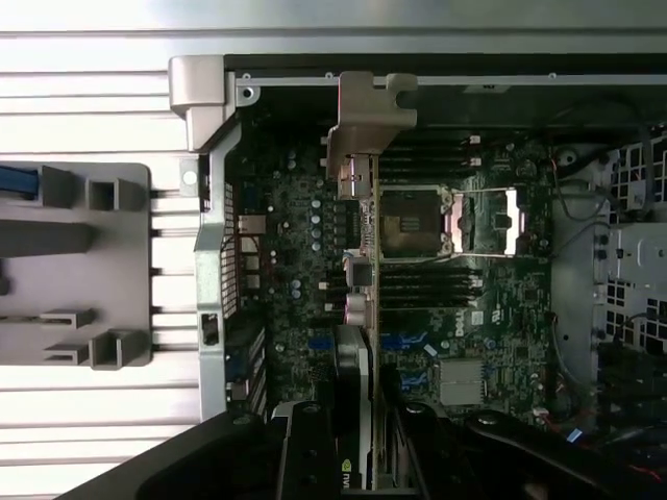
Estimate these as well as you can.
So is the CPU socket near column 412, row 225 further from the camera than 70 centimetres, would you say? nope
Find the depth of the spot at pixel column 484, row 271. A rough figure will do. It's roughly 41 centimetres from the lens.
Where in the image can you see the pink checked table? I don't see any pink checked table in this image.
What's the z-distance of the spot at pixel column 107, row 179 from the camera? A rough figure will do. It's 37 centimetres away.
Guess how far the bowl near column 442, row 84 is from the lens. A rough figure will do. This image doesn't seem to have a bowl in it.
